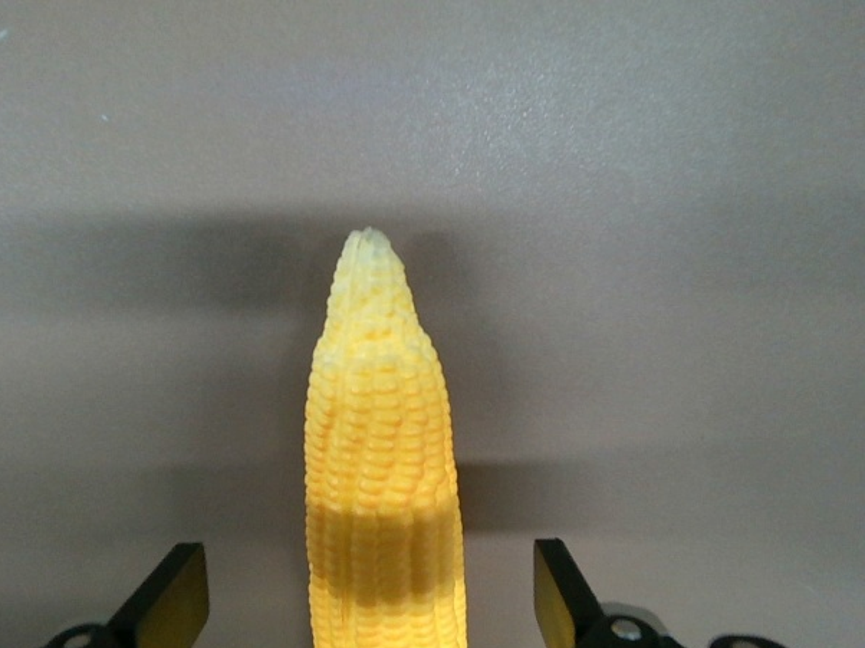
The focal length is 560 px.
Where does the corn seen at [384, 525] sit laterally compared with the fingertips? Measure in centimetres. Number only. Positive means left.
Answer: -0.4
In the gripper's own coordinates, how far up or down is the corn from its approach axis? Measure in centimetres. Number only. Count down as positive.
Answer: -1.4
